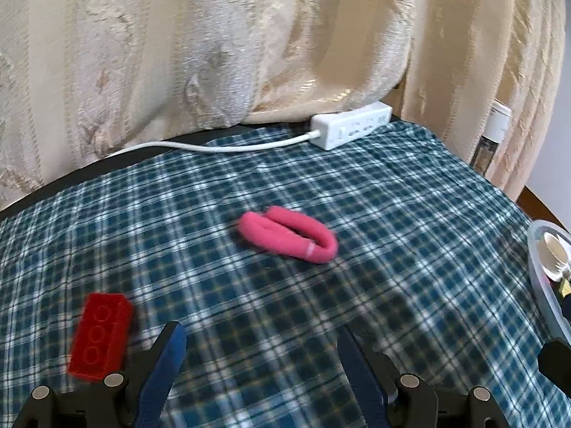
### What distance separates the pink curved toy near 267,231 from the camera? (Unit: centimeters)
About 20.8 cm.

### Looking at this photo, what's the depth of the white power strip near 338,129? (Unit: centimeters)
About 32.7 cm.

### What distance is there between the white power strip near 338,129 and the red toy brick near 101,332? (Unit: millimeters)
roughly 351 mm

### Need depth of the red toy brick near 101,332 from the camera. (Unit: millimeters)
It's 155 mm away.

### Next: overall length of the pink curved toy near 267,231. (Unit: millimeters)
82 mm or so.

